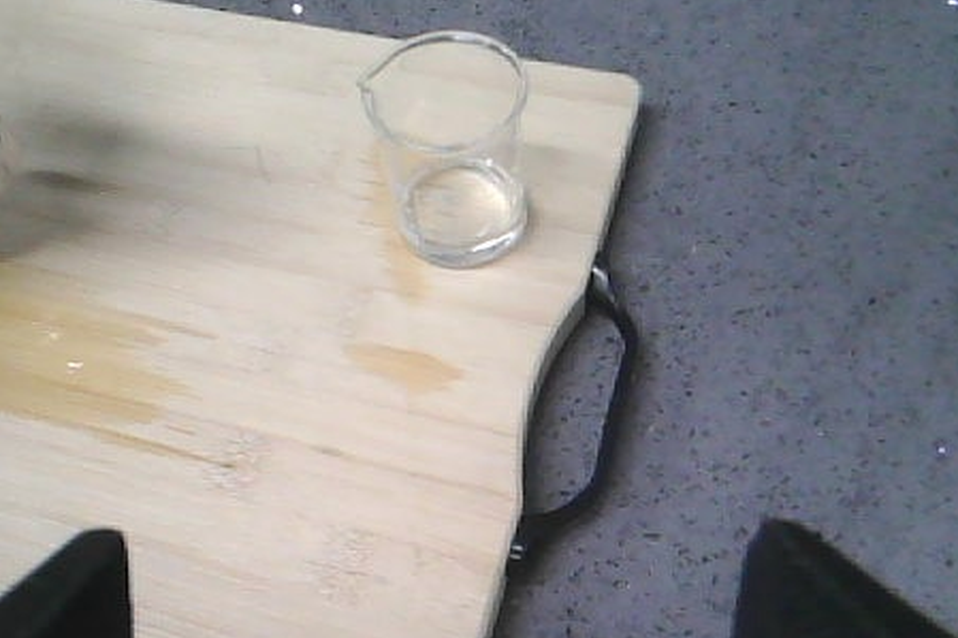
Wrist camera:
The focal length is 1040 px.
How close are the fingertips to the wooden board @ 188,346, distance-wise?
Approx. 229 mm.
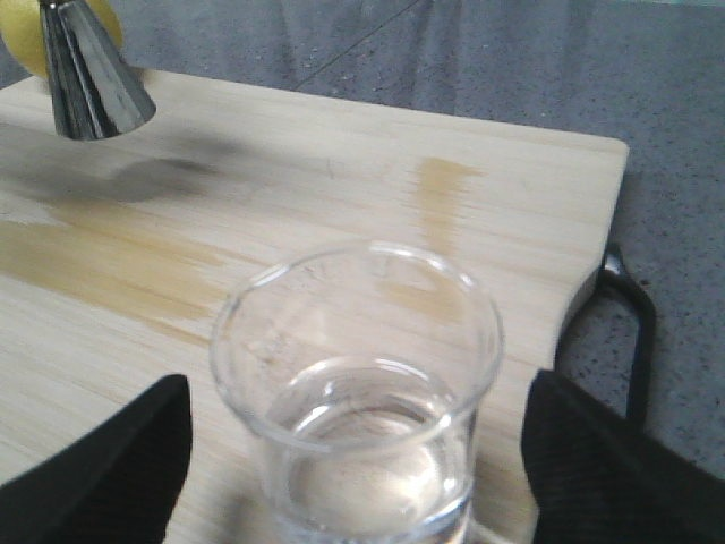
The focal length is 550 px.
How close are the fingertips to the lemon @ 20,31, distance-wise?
Approx. 321 mm.
